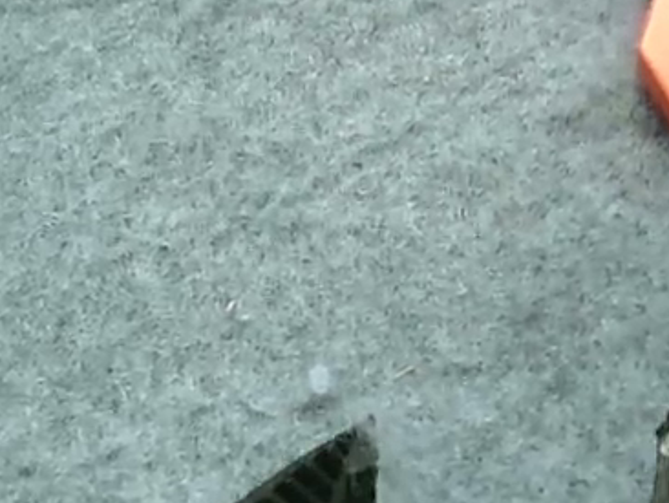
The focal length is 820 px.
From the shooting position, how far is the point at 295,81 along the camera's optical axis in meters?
0.18

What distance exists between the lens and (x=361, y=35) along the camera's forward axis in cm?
17.4

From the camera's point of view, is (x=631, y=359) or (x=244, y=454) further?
(x=244, y=454)

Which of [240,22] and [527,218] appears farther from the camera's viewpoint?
[240,22]

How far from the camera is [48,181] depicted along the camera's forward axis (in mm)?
194

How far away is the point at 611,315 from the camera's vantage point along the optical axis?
141mm

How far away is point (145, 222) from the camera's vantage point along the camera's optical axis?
18.2 cm

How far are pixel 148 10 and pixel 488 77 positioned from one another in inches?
3.20

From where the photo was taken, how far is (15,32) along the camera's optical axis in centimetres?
20.9

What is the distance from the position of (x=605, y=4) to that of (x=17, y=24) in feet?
0.45

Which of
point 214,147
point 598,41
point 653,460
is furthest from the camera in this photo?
point 214,147

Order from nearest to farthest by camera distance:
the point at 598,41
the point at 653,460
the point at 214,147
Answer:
1. the point at 653,460
2. the point at 598,41
3. the point at 214,147

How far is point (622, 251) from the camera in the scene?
0.14m

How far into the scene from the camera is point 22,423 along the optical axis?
0.591 ft

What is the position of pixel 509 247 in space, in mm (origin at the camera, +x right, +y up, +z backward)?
(32, 1, -151)

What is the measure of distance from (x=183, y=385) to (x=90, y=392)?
22mm

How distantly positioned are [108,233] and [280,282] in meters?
0.04

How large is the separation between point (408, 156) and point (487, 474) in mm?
63

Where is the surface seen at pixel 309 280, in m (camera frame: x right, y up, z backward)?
(-0.005, -0.006, -0.164)

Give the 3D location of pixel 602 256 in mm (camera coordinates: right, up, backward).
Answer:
(48, -1, -145)

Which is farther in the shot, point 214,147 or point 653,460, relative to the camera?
point 214,147

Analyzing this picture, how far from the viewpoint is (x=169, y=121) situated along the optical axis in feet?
0.61

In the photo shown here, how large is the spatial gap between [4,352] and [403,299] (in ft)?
0.30
